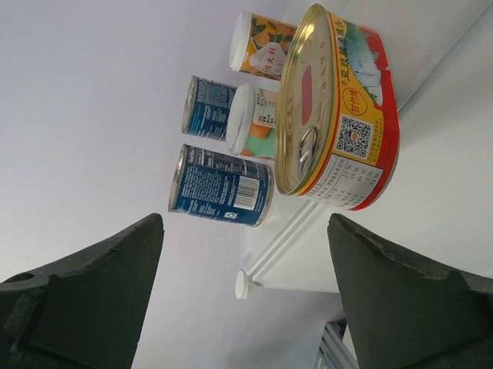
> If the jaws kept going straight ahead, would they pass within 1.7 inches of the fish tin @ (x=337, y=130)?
No
